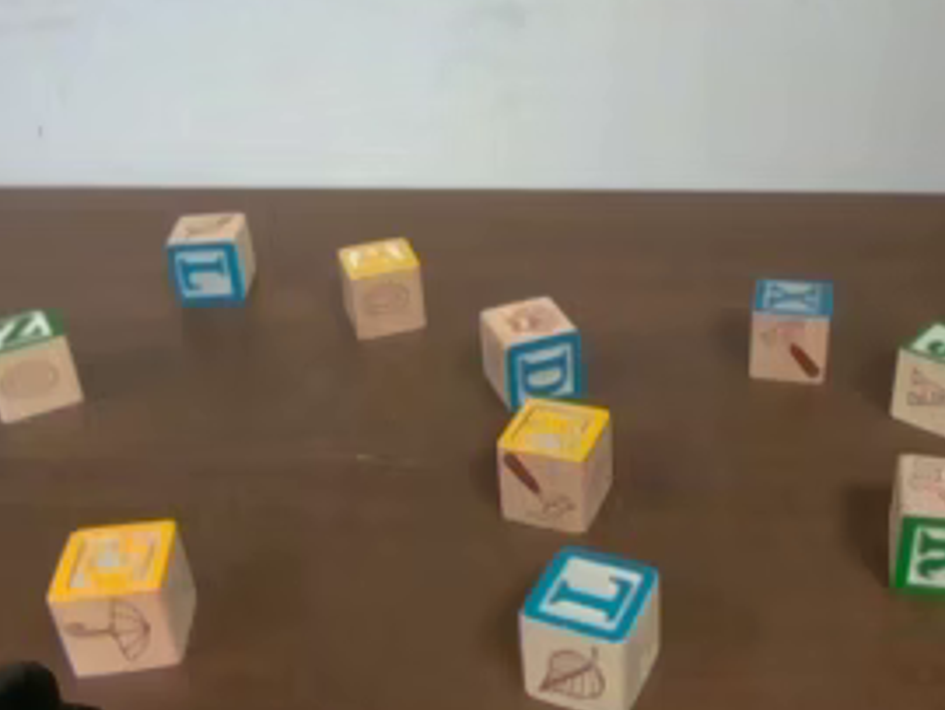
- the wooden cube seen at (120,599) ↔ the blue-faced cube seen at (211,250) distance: 23 cm
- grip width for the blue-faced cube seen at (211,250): 4 cm
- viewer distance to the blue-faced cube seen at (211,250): 51 cm
